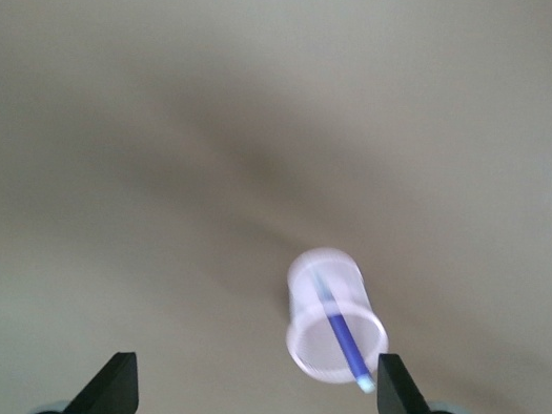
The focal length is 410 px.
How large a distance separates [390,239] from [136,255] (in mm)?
281

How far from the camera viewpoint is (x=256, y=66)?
1.206ft

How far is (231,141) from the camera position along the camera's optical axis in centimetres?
39.8

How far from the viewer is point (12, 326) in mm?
494

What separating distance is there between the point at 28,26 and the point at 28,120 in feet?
0.275

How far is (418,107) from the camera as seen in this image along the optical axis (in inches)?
15.11

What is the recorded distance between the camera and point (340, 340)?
1.328ft

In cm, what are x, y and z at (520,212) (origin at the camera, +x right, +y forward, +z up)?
(26.3, 43.0, -0.6)

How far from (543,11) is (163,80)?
0.340 m

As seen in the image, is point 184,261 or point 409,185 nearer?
point 409,185

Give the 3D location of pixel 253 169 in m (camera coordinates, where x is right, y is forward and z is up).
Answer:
(-0.022, 0.410, 0.037)

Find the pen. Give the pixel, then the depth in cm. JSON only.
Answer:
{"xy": [343, 339], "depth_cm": 40.1}

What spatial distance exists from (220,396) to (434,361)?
28.7cm

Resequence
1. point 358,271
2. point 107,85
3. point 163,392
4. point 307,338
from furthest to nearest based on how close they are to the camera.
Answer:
point 163,392
point 358,271
point 307,338
point 107,85

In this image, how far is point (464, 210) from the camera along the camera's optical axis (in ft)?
1.406

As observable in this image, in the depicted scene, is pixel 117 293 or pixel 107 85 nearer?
pixel 107 85

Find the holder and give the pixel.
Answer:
(311, 342)

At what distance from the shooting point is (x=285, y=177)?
414 mm

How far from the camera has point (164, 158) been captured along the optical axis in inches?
15.91
